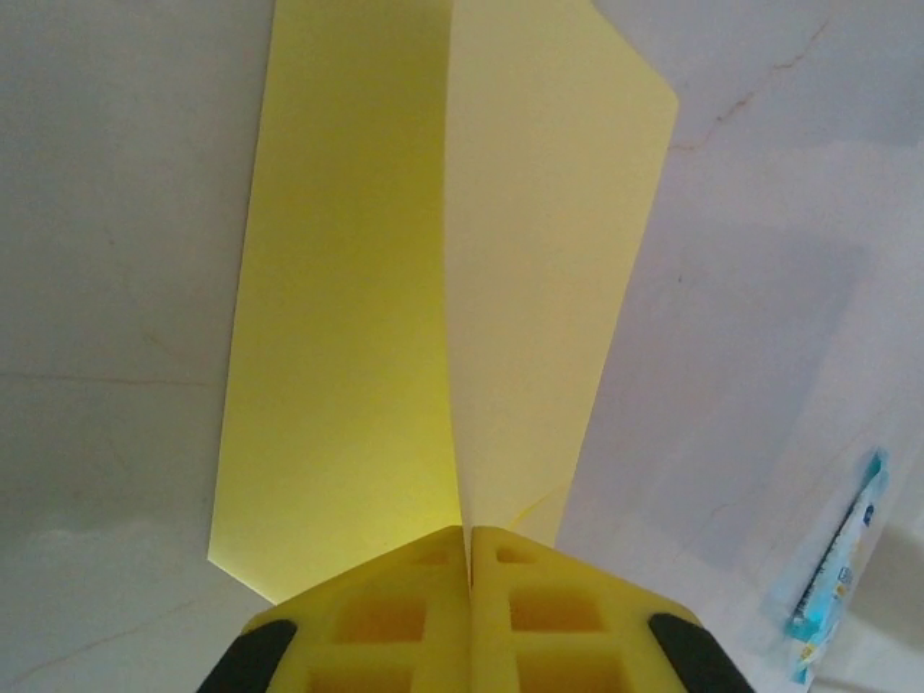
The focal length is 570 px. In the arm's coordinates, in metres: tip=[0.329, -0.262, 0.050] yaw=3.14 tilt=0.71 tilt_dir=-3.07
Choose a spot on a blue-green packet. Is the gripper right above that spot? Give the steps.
Blue-green packet: pixel (838, 556)
Going straight down, the gripper lands at: (428, 520)
Offset right in the picture ≈ 0.343 m
Offset up in the picture ≈ -0.224 m
Picture right, in the arm's axes = (cos(yaw), sin(yaw)) = (cos(3.14), sin(3.14)) = (-1.000, 0.002)
Picture up, in the arm's axes = (-sin(yaw), cos(yaw)) = (-0.002, -1.000)
Move = offset right × picture right + offset up × picture up = 0.343 × (-1.000, 0.002) + (-0.224) × (-0.002, -1.000) = (-0.343, 0.225) m
Goal = tip + move = (0.329, -0.262) + (-0.343, 0.225) = (-0.014, -0.037) m
Length of the move = √((-0.343)² + 0.225²) = 0.410 m
Lined up (within 0.02 m)? 0.410 ≥ 0.02, so no
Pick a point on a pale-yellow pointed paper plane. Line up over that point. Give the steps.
Pale-yellow pointed paper plane: pixel (435, 290)
Going straight down, the gripper lands at: (428, 520)
Offset right in the picture ≈ 0.005 m
Offset up in the picture ≈ 0.042 m
Picture right, in the arm's axes = (cos(yaw), sin(yaw)) = (cos(3.14), sin(3.14)) = (-1.000, 0.002)
Picture up, in the arm's axes = (-sin(yaw), cos(yaw)) = (-0.002, -1.000)
Move = offset right × picture right + offset up × picture up = 0.005 × (-1.000, 0.002) + 0.042 × (-0.002, -1.000) = (-0.005, -0.042) m
Goal = tip + move = (0.329, -0.262) + (-0.005, -0.042) = (0.324, -0.304) m
Length of the move = √((-0.005)² + (-0.042)²) = 0.042 m
Already lined up (within 0.02 m)? 0.042 ≥ 0.02, so no
